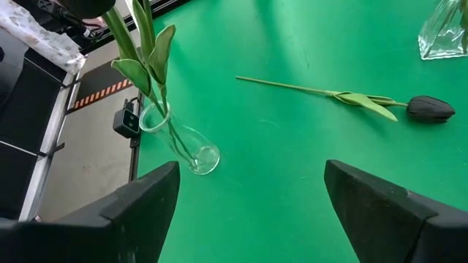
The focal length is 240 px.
Query: Find the true width of the dark bud at column 428, row 109. Use meters.
Result: 0.032 m
Query: If I'm looking through this camera, how far away is the dark bud at column 428, row 109, in meters?
Result: 0.304 m
Query: Quick check: how far is the slim vase at column 197, row 153 from the leaf at column 129, row 66, in meters?
Result: 0.276 m
